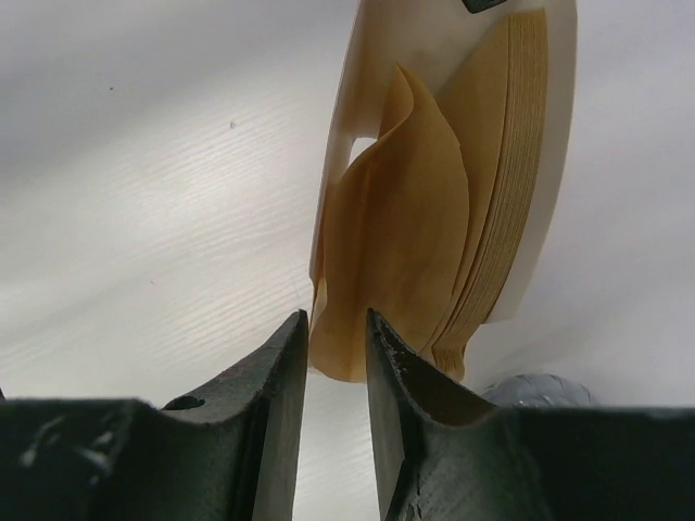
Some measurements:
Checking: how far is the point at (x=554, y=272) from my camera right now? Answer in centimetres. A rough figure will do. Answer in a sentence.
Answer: The depth of the point at (x=554, y=272) is 28 cm.
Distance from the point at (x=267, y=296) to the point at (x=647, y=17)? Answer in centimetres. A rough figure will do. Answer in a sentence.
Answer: Between the point at (x=647, y=17) and the point at (x=267, y=296), the distance is 31 cm.
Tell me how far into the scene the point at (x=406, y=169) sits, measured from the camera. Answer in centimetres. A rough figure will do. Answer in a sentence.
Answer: The estimated depth of the point at (x=406, y=169) from the camera is 14 cm.
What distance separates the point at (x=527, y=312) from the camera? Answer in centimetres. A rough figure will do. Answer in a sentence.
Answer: The estimated depth of the point at (x=527, y=312) from the camera is 28 cm.
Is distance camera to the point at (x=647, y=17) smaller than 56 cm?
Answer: Yes.
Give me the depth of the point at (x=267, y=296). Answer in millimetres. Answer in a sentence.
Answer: The distance between the lens and the point at (x=267, y=296) is 282 mm.
